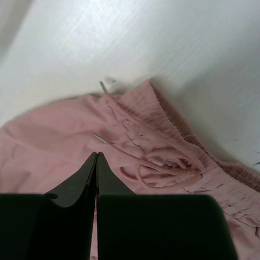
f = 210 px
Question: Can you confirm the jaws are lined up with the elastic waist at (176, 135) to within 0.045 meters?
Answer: No

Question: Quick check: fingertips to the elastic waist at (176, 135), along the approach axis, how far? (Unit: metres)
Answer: About 0.048 meters

